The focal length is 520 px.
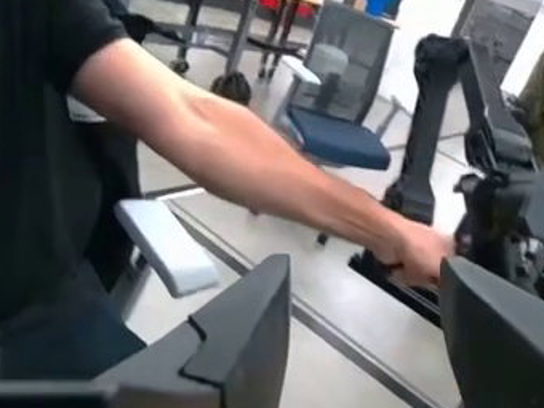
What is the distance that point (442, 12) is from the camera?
477.9 cm

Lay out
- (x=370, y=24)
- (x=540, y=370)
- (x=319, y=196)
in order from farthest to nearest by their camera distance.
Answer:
(x=370, y=24)
(x=319, y=196)
(x=540, y=370)

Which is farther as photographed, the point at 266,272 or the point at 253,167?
the point at 253,167

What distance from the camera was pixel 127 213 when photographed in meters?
0.99

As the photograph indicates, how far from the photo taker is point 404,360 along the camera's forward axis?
2085 millimetres

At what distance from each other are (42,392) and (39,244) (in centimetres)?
78.8

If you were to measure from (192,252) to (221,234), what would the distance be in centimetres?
157.8

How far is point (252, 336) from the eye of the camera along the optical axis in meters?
0.07

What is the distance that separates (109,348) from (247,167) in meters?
0.40

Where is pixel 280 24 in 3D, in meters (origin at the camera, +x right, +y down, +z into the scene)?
(0.085, -1.553, 4.488)

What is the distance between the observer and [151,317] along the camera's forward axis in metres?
1.81

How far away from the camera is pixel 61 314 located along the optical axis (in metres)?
0.84

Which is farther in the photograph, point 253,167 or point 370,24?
point 370,24

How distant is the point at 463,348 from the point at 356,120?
9.638ft

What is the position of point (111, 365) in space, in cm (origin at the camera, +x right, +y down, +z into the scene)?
(-23.0, 23.3, 78.2)

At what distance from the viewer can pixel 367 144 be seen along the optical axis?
8.534ft

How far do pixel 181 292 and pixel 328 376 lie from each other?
3.932 ft

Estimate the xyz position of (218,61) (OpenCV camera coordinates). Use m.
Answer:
(-0.442, -1.208, 4.449)

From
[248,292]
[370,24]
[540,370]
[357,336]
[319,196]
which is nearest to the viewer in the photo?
[540,370]

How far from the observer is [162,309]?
185.8 centimetres

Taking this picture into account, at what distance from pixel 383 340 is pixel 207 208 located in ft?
3.60

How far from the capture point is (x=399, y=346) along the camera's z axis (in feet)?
7.09

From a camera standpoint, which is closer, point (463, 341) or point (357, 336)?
point (463, 341)
